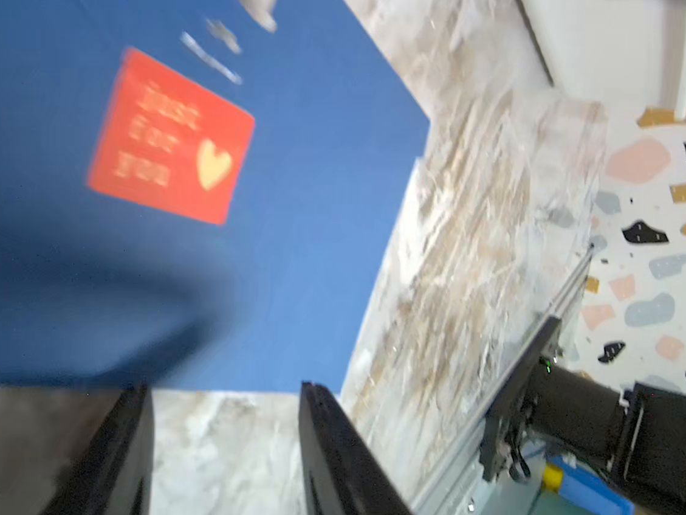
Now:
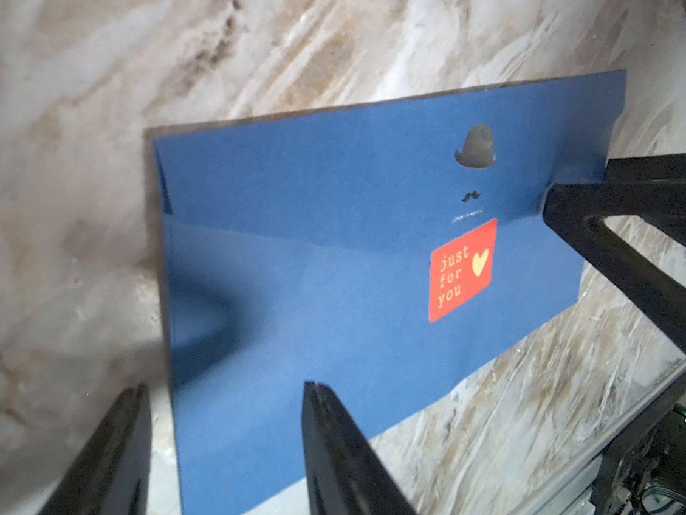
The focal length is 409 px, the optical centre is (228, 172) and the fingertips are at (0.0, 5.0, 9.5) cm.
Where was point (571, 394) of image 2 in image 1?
[451, 374]
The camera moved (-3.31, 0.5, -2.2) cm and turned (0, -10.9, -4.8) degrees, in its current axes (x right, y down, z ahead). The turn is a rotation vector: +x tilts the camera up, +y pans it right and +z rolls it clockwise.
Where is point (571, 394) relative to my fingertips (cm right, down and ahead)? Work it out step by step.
Match in image 1: (451, 374)
Lens distortion: small
Without the rotation = (451, 374) rotated by (0, 10.9, 4.8) degrees = (544, 425)
Disparity in y = 425 - 394 = 31 px
Pixels from centre = 425 - 172 = 253 px
Depth = (focal length × move down - pixels from centre × move ahead) / disparity = (409 × 0.5 - 253 × (-2.2)) / 31 = (204.5 - (-556.6)) / 31 = 761.1 / 31 = 24.6 cm
Right of the camera ≈ 20.8 cm
Down from the camera ≈ 12.5 cm
Offset = (right, down, depth) - fingertips = (20.8, 12.5, 24.6) - (0.0, 5.0, 9.5) = (20.8, 7.5, 15.1) cm
Is that point where the fingertips would close? no
